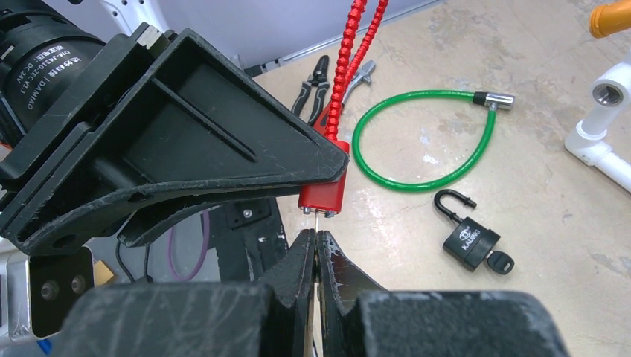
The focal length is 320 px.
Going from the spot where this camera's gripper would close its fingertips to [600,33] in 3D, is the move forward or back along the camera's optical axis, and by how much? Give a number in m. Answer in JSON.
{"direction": "forward", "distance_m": 0.064}

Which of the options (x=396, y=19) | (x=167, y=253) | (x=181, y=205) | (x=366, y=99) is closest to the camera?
(x=181, y=205)

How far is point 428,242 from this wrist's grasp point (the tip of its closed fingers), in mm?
335

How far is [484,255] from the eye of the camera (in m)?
0.393

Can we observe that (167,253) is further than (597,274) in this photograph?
Yes

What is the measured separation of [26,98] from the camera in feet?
0.440

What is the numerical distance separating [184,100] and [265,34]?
626mm

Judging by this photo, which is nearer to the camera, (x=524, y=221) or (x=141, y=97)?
(x=141, y=97)

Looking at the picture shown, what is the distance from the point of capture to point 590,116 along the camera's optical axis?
15.56 inches

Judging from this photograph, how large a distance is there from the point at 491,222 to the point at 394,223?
0.129m

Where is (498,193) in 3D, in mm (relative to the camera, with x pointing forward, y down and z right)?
(452, 15, 249)

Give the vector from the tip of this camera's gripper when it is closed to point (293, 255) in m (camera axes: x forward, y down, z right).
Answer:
(-0.043, -0.003, -0.007)

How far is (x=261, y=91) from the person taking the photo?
12.7 centimetres

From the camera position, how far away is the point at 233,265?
1.584ft

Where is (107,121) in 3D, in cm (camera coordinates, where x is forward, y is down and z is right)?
(11.6, -2.2, -7.7)

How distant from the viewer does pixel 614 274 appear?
379mm

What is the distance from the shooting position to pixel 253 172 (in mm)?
129

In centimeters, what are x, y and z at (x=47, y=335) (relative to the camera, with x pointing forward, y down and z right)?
(14.6, 7.0, -12.5)

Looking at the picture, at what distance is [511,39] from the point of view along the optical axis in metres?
0.570

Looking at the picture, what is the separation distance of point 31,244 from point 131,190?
0.121ft

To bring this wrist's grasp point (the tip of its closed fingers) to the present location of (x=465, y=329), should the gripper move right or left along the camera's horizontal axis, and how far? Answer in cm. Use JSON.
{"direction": "right", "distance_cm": 1.6}

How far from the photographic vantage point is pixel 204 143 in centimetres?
12.9

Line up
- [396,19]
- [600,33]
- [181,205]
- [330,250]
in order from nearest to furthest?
1. [330,250]
2. [181,205]
3. [600,33]
4. [396,19]

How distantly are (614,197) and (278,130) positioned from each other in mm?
494

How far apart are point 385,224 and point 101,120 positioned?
0.393m

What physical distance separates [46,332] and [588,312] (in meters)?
0.494

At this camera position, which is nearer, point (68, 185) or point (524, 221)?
point (68, 185)
